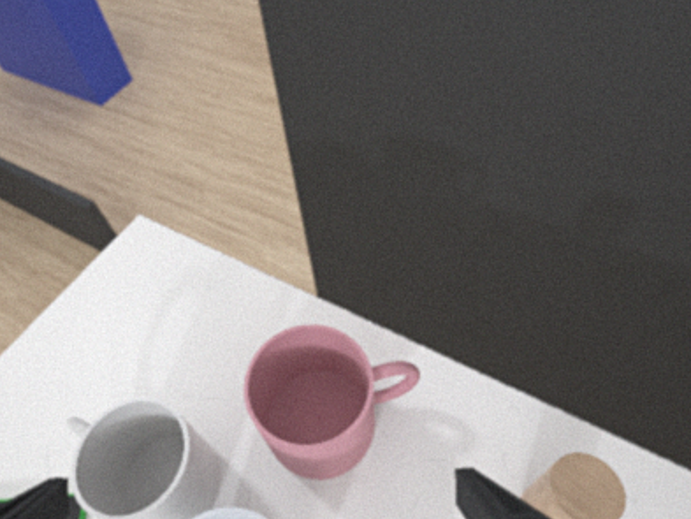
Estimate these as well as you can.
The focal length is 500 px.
| lateral correction for the mug at x=143, y=468 | 0.116 metres to the left |
| lateral gap from the jaws to the cylinder at x=579, y=493 | 0.163 metres to the right |
| the mug at x=319, y=398 side relative to gripper (left/right) | right |
